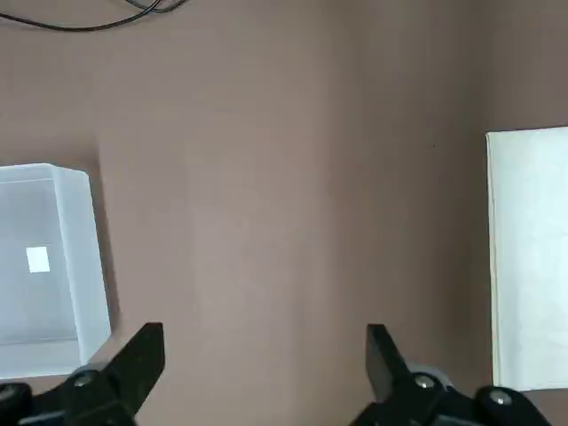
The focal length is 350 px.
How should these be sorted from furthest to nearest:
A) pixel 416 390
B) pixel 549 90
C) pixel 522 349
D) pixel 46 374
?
1. pixel 522 349
2. pixel 549 90
3. pixel 46 374
4. pixel 416 390

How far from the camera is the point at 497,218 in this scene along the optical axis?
1.935ft

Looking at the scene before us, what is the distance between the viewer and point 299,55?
571 mm

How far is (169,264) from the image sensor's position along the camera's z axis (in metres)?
0.60

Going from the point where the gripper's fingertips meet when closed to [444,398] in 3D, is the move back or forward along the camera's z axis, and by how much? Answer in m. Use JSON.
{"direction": "back", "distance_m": 0.065}

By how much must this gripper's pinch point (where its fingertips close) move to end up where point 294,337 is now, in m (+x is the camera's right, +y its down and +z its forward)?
(0.024, 0.164, 0.459)

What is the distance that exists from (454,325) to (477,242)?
15.2 centimetres

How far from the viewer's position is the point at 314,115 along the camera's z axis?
1.903 ft

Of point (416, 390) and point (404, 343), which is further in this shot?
point (404, 343)

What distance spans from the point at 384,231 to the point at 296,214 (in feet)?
0.51

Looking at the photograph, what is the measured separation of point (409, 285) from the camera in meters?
0.60

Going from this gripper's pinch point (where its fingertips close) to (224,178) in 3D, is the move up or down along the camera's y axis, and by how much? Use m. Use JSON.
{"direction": "up", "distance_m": 0.118}

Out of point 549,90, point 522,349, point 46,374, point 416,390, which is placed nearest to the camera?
point 416,390

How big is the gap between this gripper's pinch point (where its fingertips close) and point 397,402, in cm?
7.8

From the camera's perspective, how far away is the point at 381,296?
23.88 inches

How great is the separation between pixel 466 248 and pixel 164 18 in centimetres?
64.5

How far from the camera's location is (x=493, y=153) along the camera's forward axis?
22.83 inches

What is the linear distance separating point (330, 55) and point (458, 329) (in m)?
0.53

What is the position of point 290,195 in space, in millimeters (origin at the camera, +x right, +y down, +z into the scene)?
(9, -38, 592)

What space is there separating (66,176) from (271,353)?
44.7cm

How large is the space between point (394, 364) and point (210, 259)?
1.719ft

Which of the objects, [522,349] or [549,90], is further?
[522,349]

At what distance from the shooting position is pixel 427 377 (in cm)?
9.6

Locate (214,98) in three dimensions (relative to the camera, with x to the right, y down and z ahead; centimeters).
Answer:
(-12.0, -20.1, 57.9)

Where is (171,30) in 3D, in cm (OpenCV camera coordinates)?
(-19.0, -31.3, 57.0)

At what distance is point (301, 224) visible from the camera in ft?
1.96
